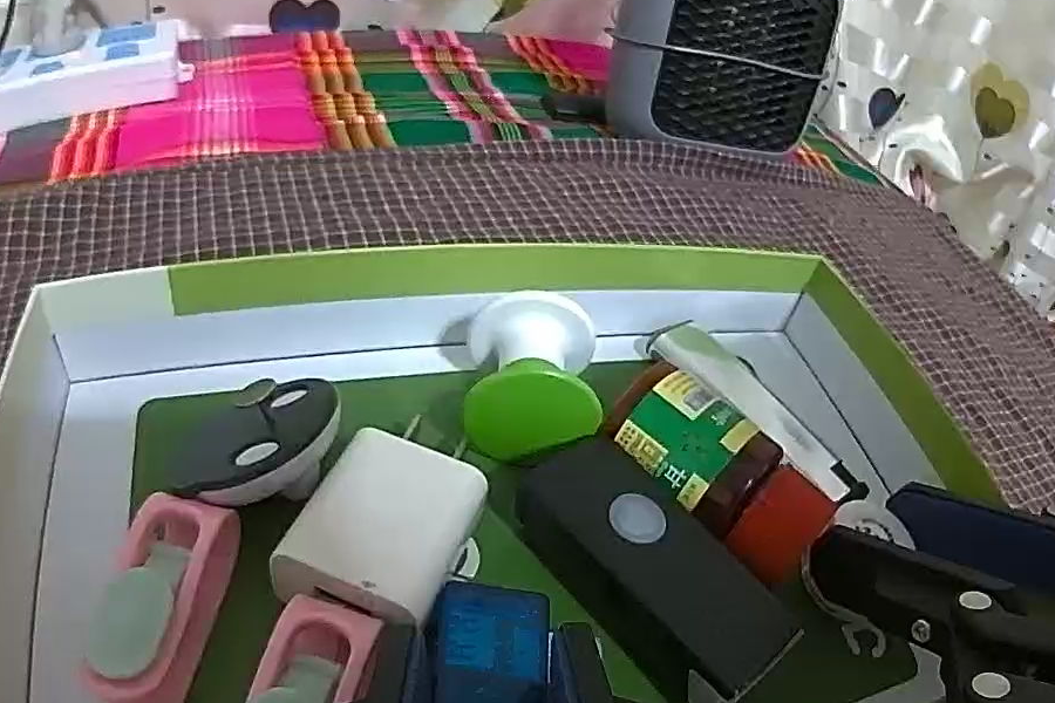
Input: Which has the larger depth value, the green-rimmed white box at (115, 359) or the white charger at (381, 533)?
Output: Looks like the green-rimmed white box.
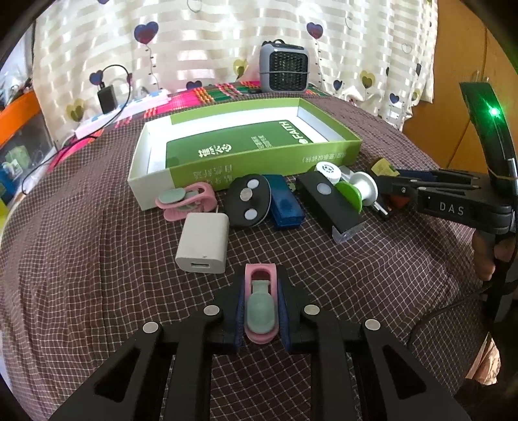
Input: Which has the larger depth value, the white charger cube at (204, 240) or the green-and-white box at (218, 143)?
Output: Looks like the green-and-white box.
